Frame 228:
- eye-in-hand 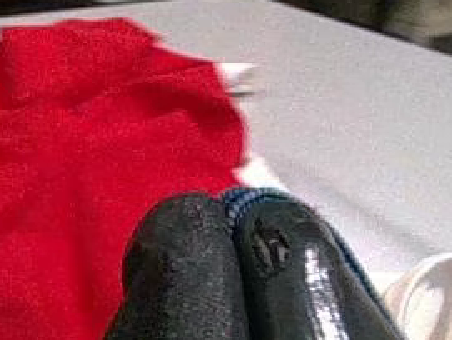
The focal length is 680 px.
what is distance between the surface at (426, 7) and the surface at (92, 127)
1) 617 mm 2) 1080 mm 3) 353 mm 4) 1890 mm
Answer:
2
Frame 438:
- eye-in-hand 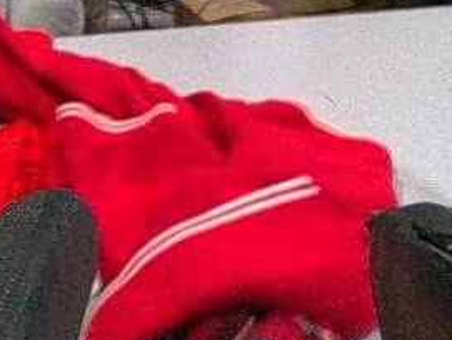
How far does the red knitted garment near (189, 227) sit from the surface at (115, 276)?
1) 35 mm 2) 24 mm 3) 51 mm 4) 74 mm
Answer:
1
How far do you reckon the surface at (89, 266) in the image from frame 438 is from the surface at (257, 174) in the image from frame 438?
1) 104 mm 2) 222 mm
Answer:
2
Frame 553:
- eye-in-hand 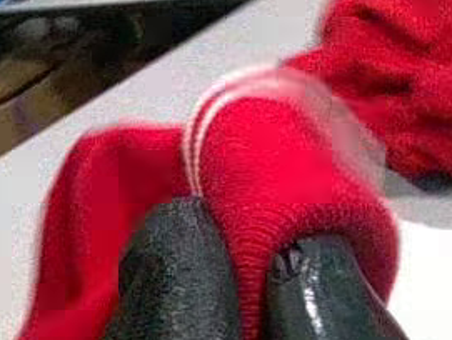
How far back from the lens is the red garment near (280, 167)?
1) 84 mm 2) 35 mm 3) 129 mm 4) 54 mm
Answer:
1
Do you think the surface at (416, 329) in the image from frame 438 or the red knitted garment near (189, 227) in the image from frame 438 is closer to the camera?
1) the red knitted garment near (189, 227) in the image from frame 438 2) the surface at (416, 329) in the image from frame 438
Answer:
2
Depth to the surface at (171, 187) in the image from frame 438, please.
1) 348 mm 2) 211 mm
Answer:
1
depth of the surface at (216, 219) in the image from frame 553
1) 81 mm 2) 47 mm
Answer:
1
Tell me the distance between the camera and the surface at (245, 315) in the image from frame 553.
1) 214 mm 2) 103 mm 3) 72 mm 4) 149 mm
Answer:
3
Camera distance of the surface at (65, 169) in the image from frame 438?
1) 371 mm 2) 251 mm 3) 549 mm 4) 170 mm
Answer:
1
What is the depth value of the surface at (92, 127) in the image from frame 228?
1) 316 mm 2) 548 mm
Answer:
1
